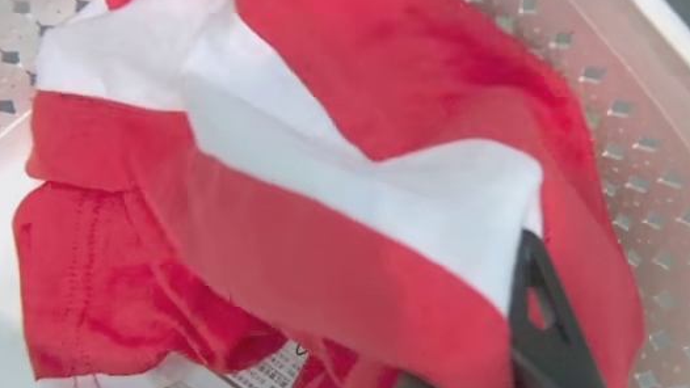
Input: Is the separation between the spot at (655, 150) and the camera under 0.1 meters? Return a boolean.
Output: false
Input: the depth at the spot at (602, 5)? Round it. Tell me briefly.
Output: About 0.15 meters from the camera.
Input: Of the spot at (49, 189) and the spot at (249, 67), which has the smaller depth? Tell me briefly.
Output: Pretty sure it's the spot at (249, 67).
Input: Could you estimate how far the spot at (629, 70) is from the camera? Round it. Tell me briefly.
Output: 0.16 meters, roughly.
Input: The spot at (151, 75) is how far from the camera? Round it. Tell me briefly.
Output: 0.18 meters or so.
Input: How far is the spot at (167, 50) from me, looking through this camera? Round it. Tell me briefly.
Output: Its depth is about 0.18 meters.
